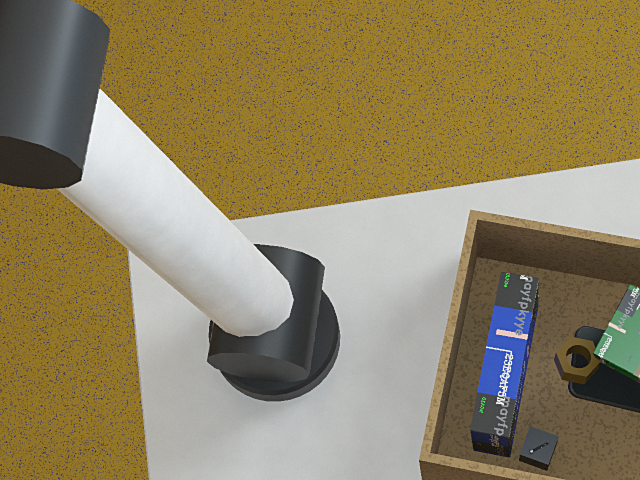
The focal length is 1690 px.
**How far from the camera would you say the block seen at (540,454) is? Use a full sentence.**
The distance between the lens and the block seen at (540,454) is 5.6 ft.

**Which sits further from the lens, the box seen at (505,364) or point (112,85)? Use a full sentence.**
Between point (112,85) and the box seen at (505,364), the greater distance from the camera belongs to point (112,85).

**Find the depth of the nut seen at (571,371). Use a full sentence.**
The nut seen at (571,371) lies at roughly 5.4 ft from the camera.

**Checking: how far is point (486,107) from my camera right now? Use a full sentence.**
The estimated depth of point (486,107) from the camera is 8.7 ft.

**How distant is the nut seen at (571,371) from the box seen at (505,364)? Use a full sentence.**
The box seen at (505,364) and the nut seen at (571,371) are 0.2 ft apart.

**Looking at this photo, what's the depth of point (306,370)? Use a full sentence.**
Point (306,370) appears at a camera distance of 5.5 ft.

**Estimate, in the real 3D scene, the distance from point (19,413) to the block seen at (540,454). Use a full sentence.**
From point (19,413) to the block seen at (540,454) it is 3.6 ft.

